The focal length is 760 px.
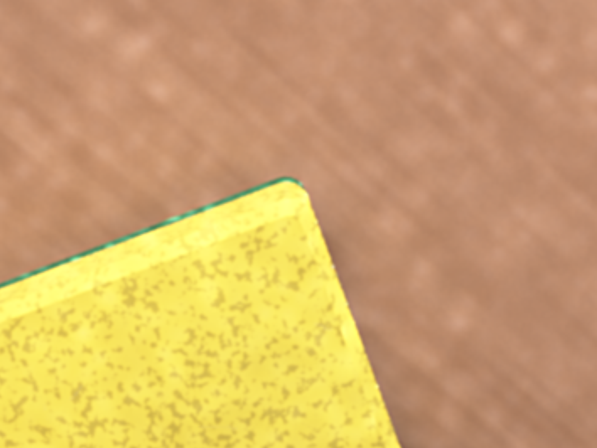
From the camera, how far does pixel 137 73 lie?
12.4 cm

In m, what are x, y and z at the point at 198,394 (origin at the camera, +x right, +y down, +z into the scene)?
(-0.015, 0.025, 0.111)

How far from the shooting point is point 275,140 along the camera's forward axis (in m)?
0.128

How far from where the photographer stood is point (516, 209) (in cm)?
13.2

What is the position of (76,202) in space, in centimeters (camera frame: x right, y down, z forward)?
(-3.8, -0.4, 12.8)

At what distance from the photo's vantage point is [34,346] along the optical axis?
0.108m

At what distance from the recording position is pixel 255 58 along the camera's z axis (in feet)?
0.409

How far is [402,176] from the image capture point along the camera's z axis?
5.11 inches

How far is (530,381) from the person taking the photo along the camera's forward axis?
0.139 metres

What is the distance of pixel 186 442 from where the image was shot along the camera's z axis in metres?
0.112

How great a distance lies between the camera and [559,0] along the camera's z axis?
0.411 feet
